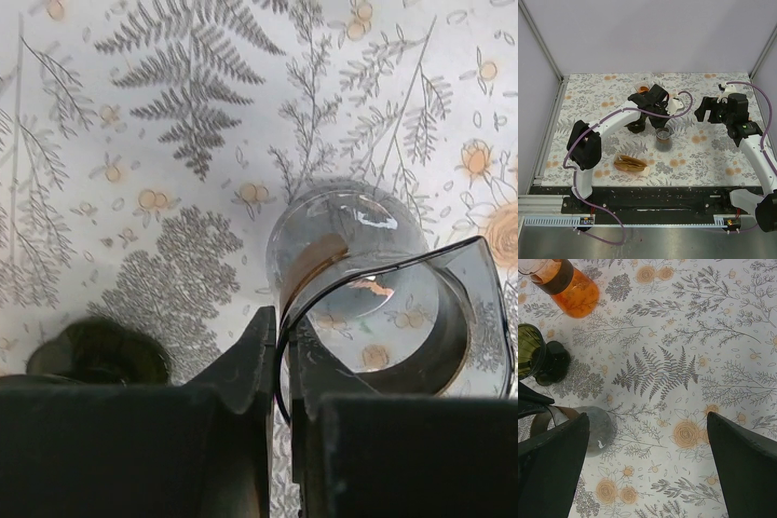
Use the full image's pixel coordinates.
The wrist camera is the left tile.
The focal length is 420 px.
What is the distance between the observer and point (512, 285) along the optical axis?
0.255 m

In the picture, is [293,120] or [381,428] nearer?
[381,428]

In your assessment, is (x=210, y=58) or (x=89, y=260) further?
(x=89, y=260)

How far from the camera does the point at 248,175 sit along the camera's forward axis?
24.7 cm

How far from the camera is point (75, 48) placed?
0.235m

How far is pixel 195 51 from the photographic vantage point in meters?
0.232

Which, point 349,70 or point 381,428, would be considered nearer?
point 381,428

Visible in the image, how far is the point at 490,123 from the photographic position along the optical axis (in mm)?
231

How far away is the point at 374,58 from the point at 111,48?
14.4 centimetres

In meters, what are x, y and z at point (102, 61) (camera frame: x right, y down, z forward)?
(-0.086, -0.108, 0.236)

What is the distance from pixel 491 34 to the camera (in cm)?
22.0

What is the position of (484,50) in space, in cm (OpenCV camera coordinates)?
(12.4, -11.4, 22.2)

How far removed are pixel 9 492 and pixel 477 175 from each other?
26.3 cm

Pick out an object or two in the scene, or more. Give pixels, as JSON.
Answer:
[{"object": "smoky clear glass cup", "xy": [371, 291]}]

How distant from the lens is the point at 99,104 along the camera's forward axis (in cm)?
24.2

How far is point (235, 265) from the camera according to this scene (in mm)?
262

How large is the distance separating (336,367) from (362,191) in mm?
173

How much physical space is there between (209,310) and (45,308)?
10.6 centimetres
